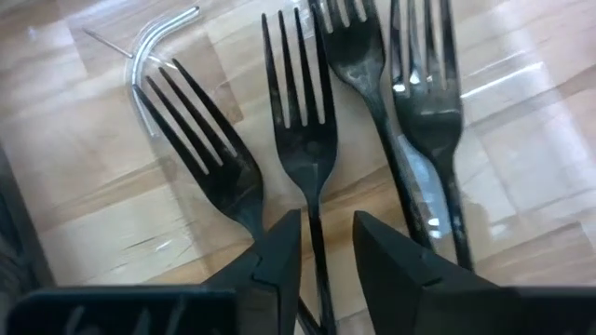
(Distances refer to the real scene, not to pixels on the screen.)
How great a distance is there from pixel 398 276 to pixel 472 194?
67 mm

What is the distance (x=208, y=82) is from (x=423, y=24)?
0.290ft

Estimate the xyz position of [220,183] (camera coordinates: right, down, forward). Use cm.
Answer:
(-3.2, 0.5, 11.9)

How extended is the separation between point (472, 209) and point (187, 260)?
0.114 meters

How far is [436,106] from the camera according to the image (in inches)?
4.42

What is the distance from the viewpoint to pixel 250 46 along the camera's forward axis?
12.1 cm

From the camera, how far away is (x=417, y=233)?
116 mm

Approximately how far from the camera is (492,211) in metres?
0.115

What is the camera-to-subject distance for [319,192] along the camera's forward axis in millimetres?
116

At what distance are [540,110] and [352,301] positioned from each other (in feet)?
0.342

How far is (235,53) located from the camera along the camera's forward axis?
0.399ft

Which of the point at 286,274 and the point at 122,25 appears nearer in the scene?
the point at 286,274

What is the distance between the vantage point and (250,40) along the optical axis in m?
0.121

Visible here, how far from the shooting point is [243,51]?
0.399 ft

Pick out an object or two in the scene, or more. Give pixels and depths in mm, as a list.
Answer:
- dark forks [303,139]: 116 mm

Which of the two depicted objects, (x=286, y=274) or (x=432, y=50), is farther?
(x=432, y=50)

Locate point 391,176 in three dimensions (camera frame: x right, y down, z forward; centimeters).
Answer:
(3.5, 0.2, 11.7)

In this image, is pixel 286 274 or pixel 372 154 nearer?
pixel 286 274
